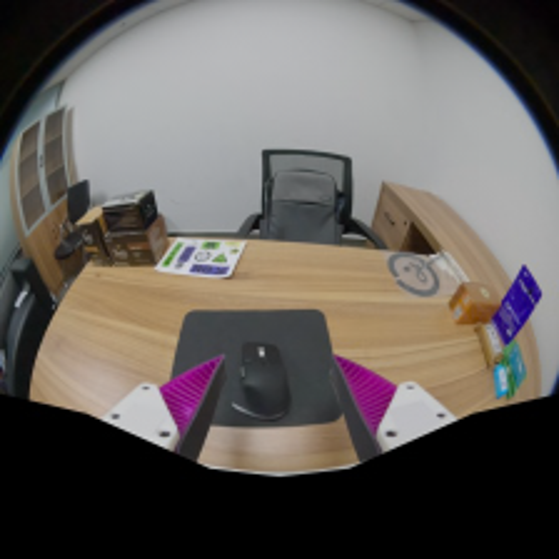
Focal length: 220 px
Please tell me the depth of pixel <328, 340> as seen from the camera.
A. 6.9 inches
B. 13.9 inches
B
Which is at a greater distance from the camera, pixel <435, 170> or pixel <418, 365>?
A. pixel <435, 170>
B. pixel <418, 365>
A
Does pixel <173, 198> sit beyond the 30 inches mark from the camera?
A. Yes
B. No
A
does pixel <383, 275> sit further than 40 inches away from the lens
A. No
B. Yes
A
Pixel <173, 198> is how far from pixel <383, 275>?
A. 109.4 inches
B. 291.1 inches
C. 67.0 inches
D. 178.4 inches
C
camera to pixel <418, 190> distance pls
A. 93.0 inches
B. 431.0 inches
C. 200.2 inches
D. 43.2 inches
D
